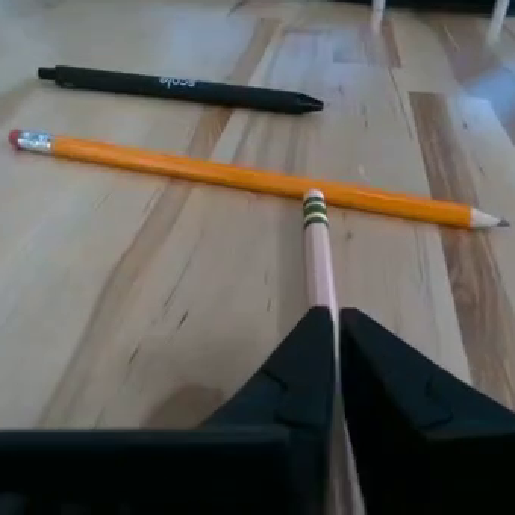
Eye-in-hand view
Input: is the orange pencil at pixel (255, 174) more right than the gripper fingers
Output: No
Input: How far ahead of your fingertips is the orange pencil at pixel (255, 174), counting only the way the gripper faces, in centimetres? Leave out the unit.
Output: 10.5
